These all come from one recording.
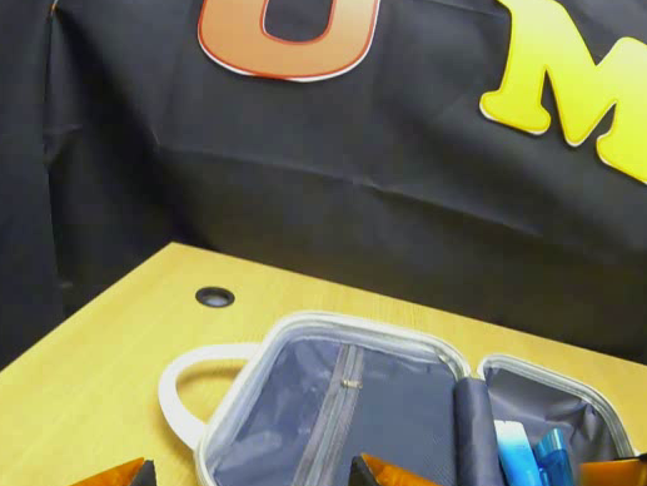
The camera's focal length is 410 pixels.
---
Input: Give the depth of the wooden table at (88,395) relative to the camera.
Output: The depth is 29.1 cm.
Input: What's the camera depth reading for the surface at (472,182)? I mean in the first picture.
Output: 55.7 cm.
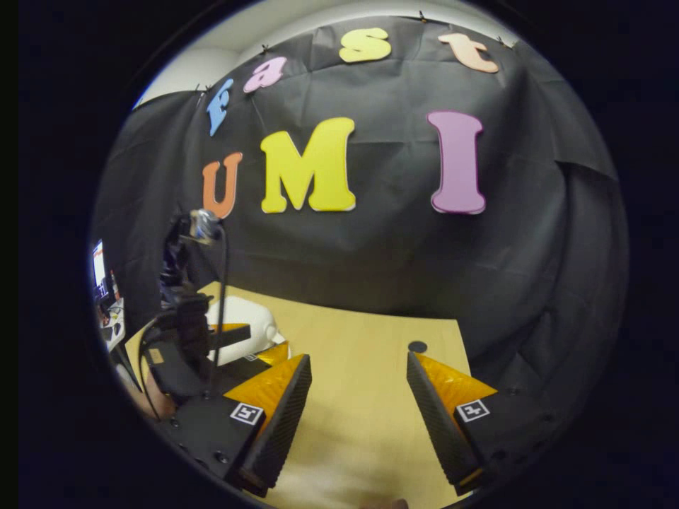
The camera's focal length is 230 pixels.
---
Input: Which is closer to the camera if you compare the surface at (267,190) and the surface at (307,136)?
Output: The surface at (307,136), it seems.
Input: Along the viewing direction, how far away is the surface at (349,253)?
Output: It's about 69.4 cm away.
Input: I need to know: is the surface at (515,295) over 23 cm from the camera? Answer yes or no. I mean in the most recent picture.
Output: Yes
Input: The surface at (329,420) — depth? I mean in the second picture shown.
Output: I'd say 33.0 cm.
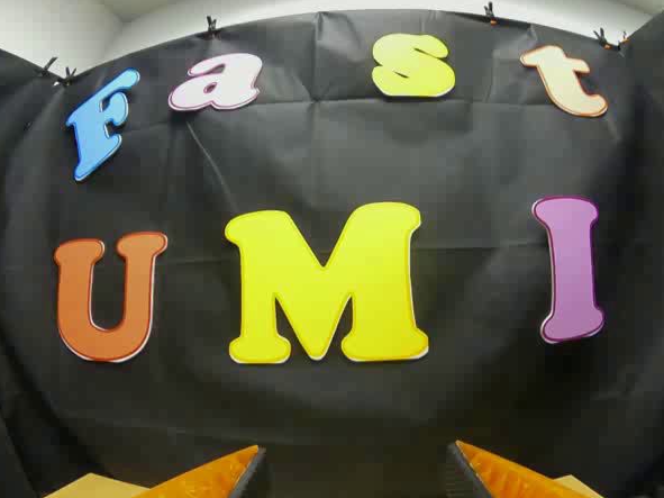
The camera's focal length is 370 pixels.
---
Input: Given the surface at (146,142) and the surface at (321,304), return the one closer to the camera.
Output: The surface at (321,304) is in front.
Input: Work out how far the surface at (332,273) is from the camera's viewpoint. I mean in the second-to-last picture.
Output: Close to 74.3 cm.
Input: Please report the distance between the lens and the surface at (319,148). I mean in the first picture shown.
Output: Approximately 57.2 cm.
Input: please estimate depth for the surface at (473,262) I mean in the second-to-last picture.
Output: Roughly 57.3 cm.
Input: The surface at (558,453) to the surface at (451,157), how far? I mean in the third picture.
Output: Roughly 70.8 cm.
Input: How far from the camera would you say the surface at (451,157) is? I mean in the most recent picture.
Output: I'd estimate 64.5 cm.
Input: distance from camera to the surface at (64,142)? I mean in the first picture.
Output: It's 55.6 cm away.
